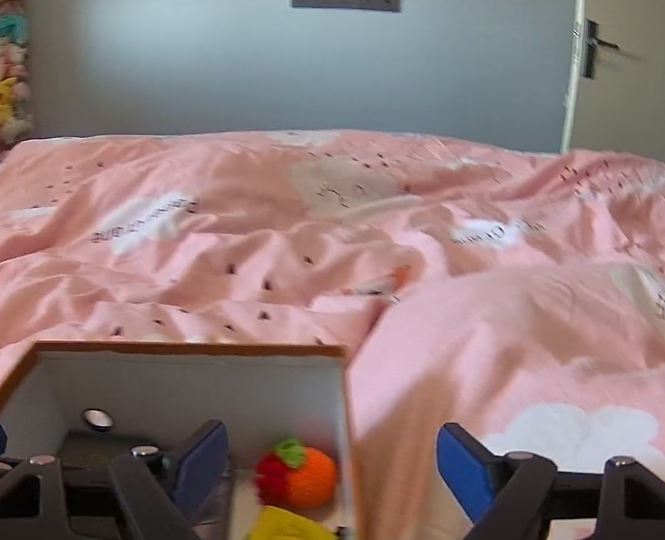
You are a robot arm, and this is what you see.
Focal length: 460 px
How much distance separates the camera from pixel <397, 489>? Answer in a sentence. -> Pixel <397, 489> sits 23.7 centimeters from the camera.
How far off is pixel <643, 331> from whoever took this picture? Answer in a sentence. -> Judging by eye, pixel <643, 331> is 33.1 centimeters from the camera.
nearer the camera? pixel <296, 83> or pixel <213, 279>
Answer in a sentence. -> Of pixel <296, 83> and pixel <213, 279>, the camera is closer to pixel <213, 279>.
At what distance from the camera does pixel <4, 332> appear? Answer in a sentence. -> The camera sees pixel <4, 332> at a depth of 38.7 centimeters.
